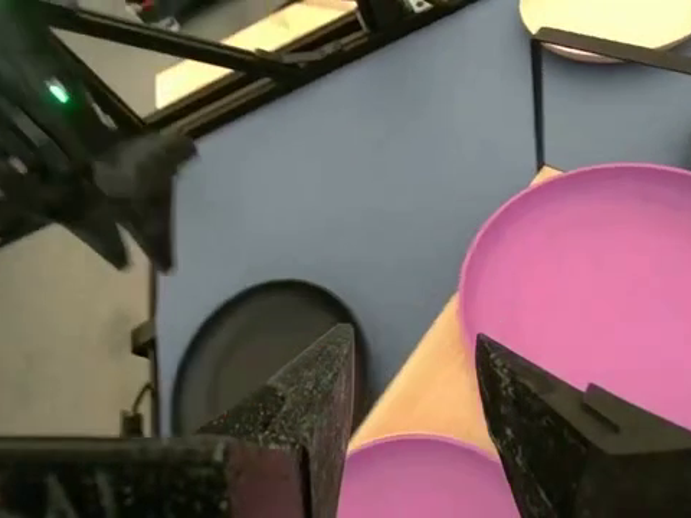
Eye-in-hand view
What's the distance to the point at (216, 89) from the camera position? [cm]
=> 65 centimetres.
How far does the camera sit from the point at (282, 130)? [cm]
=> 58 centimetres.
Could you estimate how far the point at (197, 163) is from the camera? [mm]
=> 614 millimetres.
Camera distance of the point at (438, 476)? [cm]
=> 28 centimetres.
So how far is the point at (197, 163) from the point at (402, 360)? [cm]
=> 39 centimetres.
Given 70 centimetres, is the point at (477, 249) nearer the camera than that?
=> Yes.
